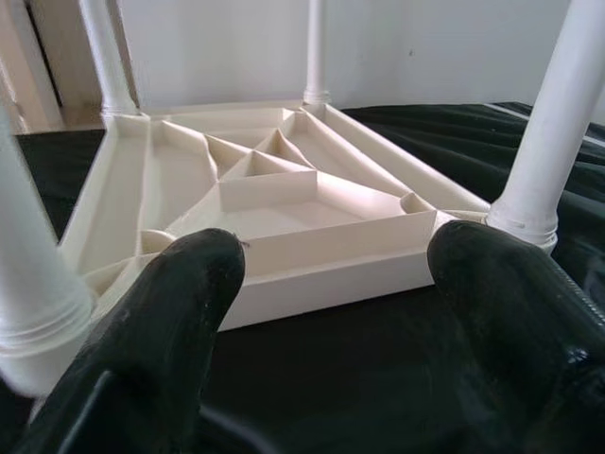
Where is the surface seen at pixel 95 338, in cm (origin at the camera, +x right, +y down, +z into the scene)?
(-3.4, 1.8, 6.1)

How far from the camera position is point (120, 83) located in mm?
517

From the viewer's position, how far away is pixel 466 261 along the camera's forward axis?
0.265ft

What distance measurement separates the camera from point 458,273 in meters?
0.083

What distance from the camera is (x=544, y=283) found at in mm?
69

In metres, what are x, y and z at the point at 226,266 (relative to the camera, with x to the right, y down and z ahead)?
(-0.018, 0.009, 0.088)

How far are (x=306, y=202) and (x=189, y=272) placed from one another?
26.3cm

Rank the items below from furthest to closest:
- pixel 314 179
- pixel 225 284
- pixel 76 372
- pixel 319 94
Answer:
pixel 319 94
pixel 314 179
pixel 225 284
pixel 76 372

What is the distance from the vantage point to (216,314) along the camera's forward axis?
0.081 m

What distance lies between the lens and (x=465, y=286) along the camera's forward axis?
0.080m

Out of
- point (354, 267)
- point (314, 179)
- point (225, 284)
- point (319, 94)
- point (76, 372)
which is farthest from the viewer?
point (319, 94)

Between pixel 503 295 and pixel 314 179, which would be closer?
pixel 503 295

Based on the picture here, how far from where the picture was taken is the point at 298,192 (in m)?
0.329

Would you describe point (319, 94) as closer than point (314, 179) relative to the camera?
No

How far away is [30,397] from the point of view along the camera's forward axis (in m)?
0.177

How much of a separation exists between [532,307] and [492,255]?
1.4cm

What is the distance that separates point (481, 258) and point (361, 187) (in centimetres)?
23.6

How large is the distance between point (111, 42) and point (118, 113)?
9.2 centimetres

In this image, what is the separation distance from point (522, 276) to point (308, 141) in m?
0.478

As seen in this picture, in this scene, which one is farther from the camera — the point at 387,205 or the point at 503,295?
the point at 387,205

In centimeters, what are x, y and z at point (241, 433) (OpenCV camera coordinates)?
(-3.1, 9.9, 18.3)

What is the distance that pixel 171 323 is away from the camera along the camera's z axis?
64mm

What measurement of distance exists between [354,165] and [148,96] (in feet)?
1.300
